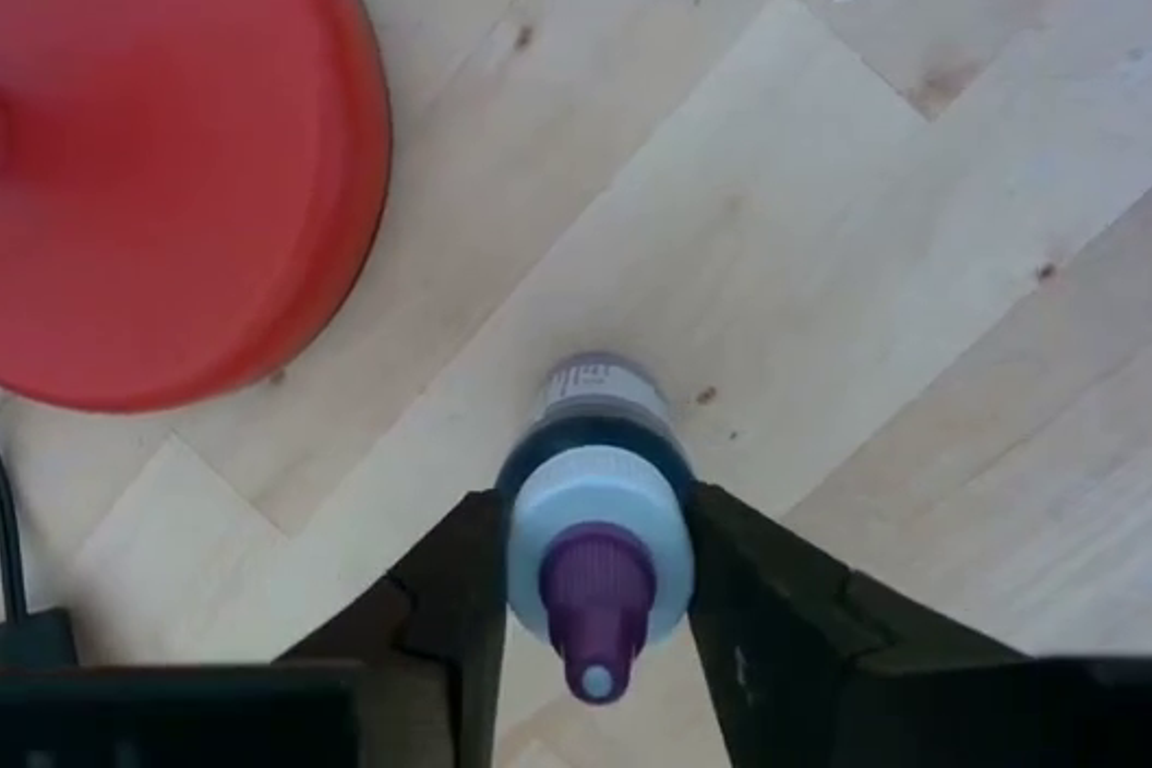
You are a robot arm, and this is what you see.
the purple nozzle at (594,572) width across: 0.012 meters
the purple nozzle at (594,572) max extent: 0.021 meters
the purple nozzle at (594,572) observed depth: 0.086 meters
